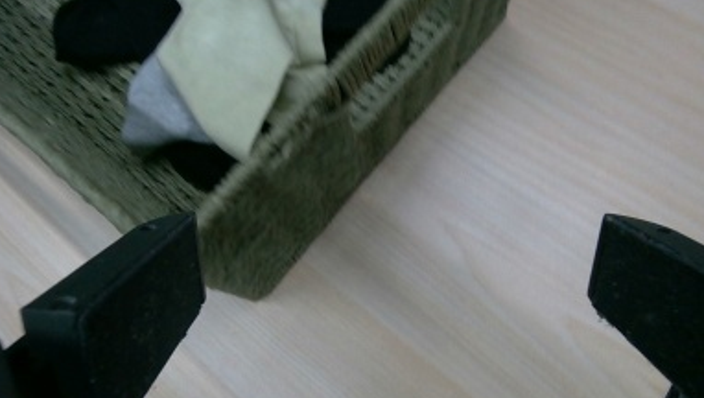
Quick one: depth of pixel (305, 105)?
13.8cm
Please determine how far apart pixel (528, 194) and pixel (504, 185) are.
1.5cm
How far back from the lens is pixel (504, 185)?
24.5cm
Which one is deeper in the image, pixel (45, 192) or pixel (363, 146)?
pixel (45, 192)
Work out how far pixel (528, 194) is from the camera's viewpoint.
24.2cm
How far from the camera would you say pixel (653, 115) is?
25.1cm
